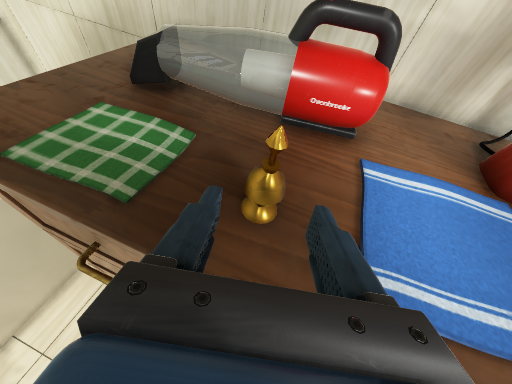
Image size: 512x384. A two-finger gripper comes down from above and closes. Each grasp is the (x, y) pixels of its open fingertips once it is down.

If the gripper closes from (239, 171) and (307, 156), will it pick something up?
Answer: Yes

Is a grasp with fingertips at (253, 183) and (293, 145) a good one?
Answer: Yes

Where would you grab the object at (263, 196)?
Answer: [[235, 146], [310, 175]]

